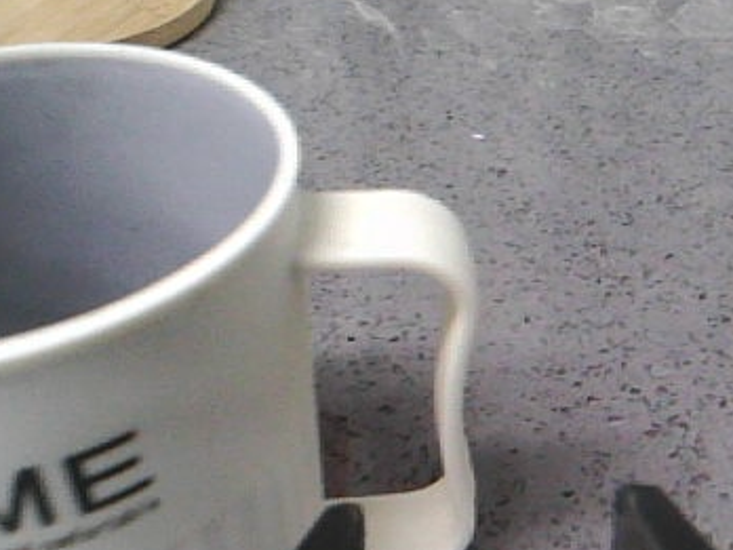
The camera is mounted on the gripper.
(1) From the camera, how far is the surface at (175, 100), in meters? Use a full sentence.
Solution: From the lens, the surface at (175, 100) is about 0.174 meters away.
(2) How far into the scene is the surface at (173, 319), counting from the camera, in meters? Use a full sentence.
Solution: Measured from the camera, the surface at (173, 319) is 0.125 meters away.
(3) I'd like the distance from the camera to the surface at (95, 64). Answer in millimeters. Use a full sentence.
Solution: The surface at (95, 64) has a depth from the camera of 177 millimeters.
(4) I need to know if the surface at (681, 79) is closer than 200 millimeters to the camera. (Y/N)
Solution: N
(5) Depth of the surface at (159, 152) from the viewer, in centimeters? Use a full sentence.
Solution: The surface at (159, 152) lies at roughly 18.0 centimeters from the camera.
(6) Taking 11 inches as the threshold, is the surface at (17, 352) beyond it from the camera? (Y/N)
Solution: N
